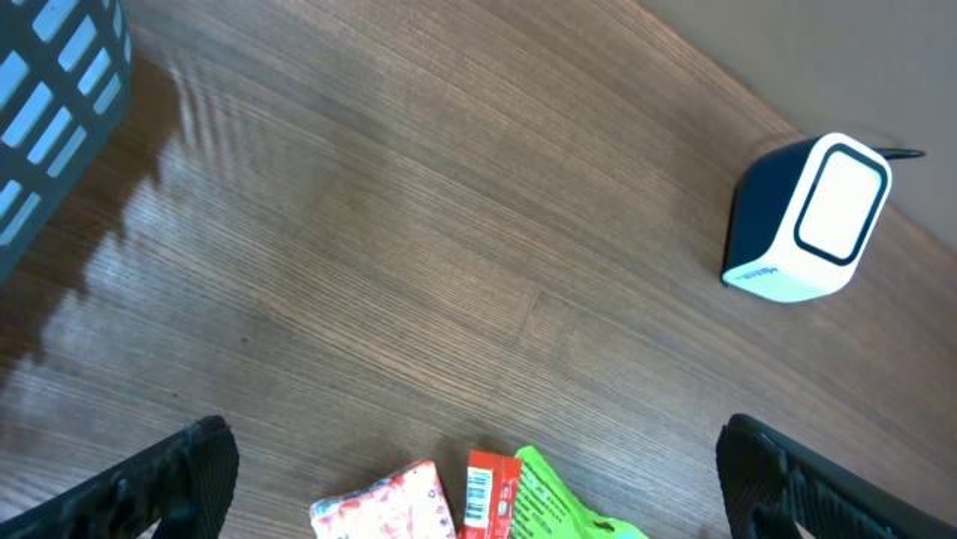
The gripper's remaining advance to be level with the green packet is 14.2 cm.
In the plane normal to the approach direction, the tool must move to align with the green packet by 4.5 cm to the right and 20.9 cm down.
